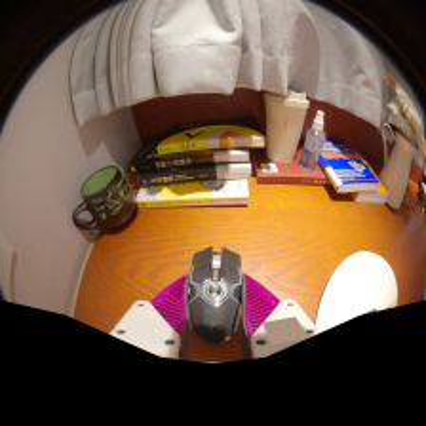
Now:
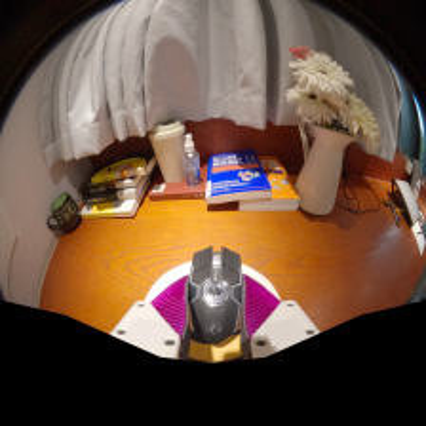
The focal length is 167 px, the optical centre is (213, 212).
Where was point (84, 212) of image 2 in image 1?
[143, 198]
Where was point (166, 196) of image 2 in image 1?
[282, 179]
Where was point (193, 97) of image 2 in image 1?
[312, 74]
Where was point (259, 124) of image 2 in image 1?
[378, 123]
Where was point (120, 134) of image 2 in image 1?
[258, 79]
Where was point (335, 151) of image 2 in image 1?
[410, 159]
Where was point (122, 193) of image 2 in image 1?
[227, 169]
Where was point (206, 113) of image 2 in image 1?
[315, 92]
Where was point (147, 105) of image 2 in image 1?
[290, 61]
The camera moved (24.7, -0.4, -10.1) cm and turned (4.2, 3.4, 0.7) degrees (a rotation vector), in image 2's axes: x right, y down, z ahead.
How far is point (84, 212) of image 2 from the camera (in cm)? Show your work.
In image 1: (143, 198)
Lens distortion: too large to triangulate
Depth ≈ 40.1 cm
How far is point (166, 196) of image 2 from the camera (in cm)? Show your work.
In image 1: (282, 179)
Lens distortion: too large to triangulate
Depth ≈ 43.0 cm
